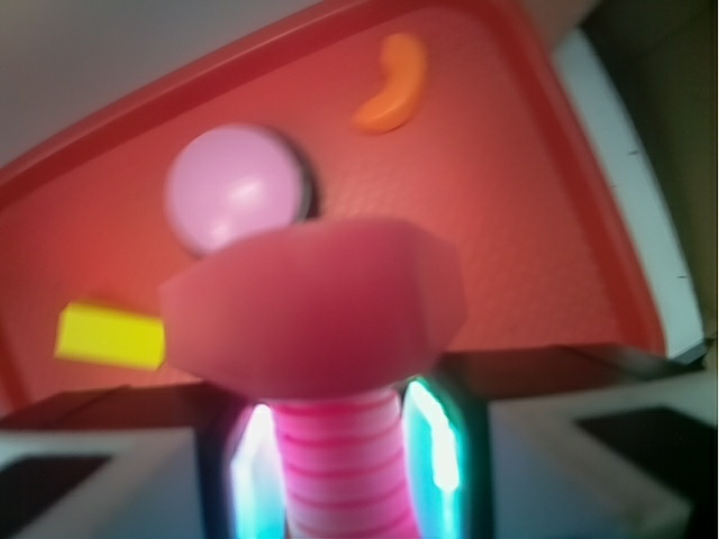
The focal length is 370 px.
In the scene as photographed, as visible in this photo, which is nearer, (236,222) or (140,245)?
(236,222)

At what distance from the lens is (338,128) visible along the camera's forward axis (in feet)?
0.728

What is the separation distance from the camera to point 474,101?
21.7 cm

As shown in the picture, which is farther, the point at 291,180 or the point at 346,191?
the point at 346,191

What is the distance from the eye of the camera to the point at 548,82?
19.9 centimetres

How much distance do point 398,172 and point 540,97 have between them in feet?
0.301

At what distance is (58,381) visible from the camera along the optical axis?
0.235m

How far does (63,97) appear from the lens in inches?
8.99

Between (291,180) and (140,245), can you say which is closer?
(291,180)

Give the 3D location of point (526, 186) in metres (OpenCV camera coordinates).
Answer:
(0.110, -0.052, 0.216)

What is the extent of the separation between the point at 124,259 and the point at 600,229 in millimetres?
287

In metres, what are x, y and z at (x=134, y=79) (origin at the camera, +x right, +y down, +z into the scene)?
(-0.132, -0.125, 0.226)

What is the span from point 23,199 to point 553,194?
0.345 meters

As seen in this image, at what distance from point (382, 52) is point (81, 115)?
197mm

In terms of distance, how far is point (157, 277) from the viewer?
0.229 metres

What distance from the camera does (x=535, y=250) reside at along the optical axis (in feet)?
0.707

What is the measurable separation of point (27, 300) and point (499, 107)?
1.084 feet

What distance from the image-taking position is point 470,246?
8.56 inches

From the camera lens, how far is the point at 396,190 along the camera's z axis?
0.220 m

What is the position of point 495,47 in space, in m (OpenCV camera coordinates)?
(0.094, -0.138, 0.216)

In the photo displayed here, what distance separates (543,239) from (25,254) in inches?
13.19
